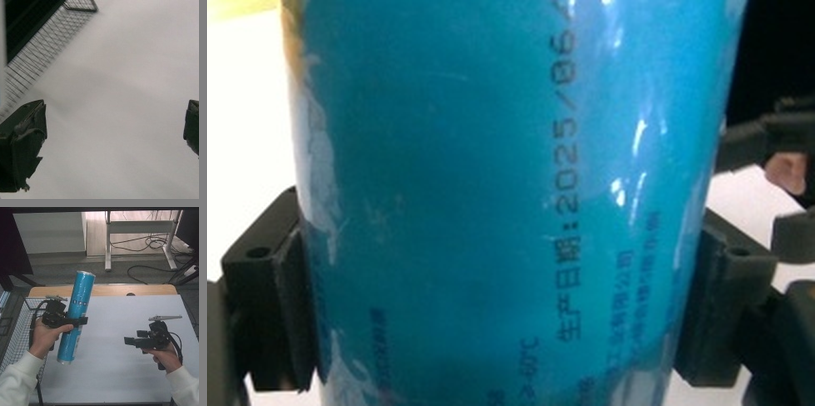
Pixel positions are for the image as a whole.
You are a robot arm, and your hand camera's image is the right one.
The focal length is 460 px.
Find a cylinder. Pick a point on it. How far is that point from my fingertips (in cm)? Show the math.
Where the fingertips would meet: at (474, 232), depth ≈ 10.8 cm
Cylinder: at (503, 252), depth ≈ 6.2 cm
Forward = object depth − fingertip depth = 6.2 − 10.8 = -4.6 cm
Right of the fingertips ≈ 0.2 cm
Down from the fingertips ≈ 0.5 cm
Distance = √(forward² + right² + down²) = √((-4.6)² + 0.2² + 0.5²) = 4.6 cm
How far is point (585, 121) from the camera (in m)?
0.057
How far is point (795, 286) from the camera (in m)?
0.077
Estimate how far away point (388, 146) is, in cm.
6.0
